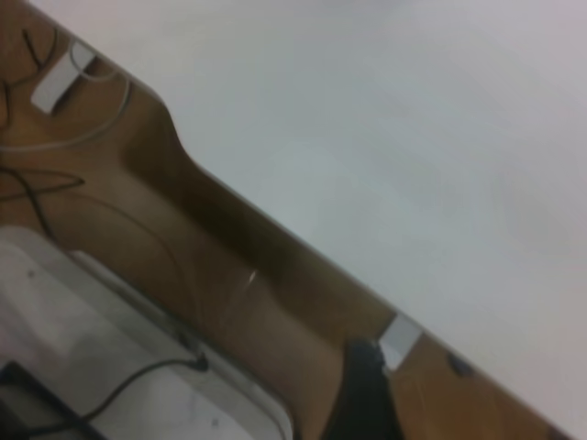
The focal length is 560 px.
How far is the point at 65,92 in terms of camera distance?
1202 mm

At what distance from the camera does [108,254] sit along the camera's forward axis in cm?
111.3

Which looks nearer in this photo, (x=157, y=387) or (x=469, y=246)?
(x=469, y=246)

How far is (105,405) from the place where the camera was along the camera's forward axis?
0.769m

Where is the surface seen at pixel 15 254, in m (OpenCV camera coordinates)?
(-0.395, 0.043, 0.814)

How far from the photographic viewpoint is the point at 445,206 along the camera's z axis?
0.383 m

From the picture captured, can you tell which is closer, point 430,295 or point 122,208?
point 430,295

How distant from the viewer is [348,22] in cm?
40.8

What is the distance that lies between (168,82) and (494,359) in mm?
296

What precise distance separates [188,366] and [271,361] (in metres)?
0.289

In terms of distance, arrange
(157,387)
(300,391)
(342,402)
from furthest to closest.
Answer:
1. (300,391)
2. (157,387)
3. (342,402)

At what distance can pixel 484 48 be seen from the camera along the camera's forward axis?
1.309 feet

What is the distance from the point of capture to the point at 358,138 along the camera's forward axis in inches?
15.54

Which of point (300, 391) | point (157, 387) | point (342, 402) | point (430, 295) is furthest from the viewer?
point (300, 391)

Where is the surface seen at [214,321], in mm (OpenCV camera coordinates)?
(-143, 186, 1074)

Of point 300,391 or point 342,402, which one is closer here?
point 342,402

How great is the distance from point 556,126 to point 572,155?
22 mm

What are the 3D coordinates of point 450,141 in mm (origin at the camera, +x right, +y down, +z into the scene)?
(113, -58, 390)

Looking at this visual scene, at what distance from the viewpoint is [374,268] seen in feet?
1.237

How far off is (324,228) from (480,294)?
11.1 cm

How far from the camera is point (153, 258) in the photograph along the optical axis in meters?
1.108

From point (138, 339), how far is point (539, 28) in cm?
62.2
